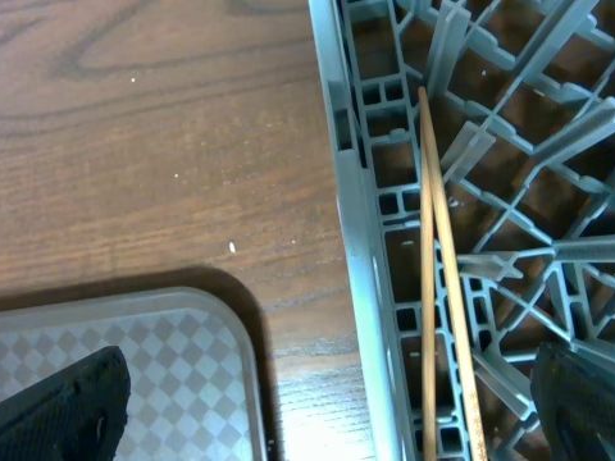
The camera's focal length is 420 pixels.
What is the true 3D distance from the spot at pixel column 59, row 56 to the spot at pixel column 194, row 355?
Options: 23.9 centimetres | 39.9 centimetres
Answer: 23.9 centimetres
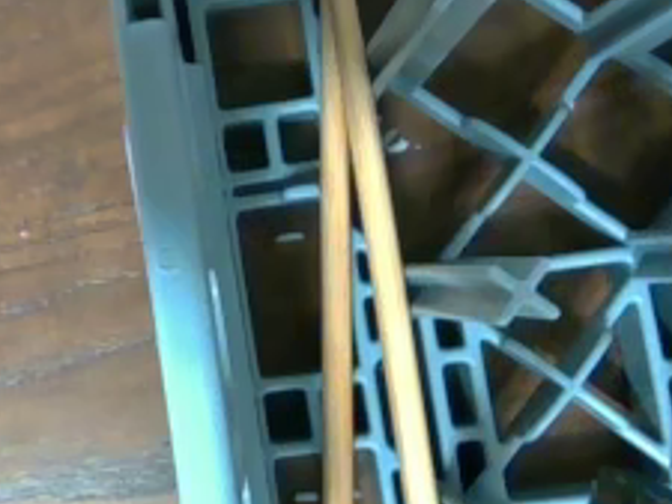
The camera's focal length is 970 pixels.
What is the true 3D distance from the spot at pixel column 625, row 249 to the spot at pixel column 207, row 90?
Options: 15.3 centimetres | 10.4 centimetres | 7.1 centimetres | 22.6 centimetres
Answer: 10.4 centimetres
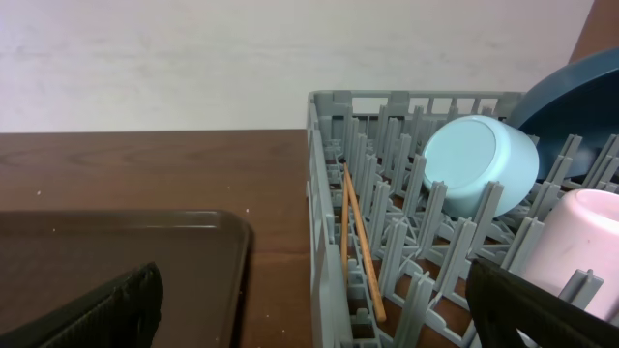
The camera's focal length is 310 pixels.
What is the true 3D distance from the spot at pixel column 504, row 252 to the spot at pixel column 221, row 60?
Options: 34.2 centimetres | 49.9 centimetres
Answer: 49.9 centimetres
